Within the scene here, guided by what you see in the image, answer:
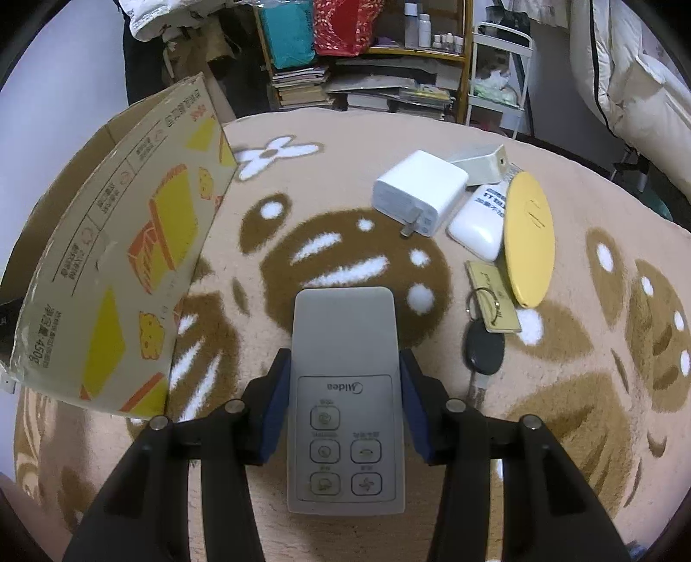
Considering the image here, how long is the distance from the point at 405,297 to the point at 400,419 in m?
0.08

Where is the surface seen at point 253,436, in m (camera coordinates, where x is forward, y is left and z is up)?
(0.067, 0.028, -0.045)

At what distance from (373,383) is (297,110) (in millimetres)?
391

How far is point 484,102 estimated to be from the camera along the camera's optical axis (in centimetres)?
62.6

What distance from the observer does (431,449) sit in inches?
2.51

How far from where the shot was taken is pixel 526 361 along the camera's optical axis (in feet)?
0.42

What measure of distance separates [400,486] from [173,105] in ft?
0.83

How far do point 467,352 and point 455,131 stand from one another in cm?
27.0

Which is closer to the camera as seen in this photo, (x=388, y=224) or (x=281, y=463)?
(x=281, y=463)

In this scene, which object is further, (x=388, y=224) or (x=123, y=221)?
(x=388, y=224)

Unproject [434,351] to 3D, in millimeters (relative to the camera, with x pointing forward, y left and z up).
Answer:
(138, -49, -36)

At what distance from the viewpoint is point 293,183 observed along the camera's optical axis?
0.21 metres

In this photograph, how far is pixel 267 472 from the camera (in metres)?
0.11

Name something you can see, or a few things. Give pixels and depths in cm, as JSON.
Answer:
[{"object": "grey remote control", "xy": [346, 337], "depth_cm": 11.9}, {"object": "white charger", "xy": [419, 193], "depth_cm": 16.6}, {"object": "box", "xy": [117, 277], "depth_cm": 10.2}, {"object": "beige block", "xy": [480, 162], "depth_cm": 17.3}, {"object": "white case", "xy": [477, 227], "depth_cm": 16.1}, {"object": "yellow oval disc", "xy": [529, 242], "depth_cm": 15.1}]

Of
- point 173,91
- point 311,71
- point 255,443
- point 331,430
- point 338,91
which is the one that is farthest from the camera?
point 338,91

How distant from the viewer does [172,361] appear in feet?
0.48

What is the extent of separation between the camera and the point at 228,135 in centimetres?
31.2

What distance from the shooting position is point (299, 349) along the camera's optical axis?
0.389ft
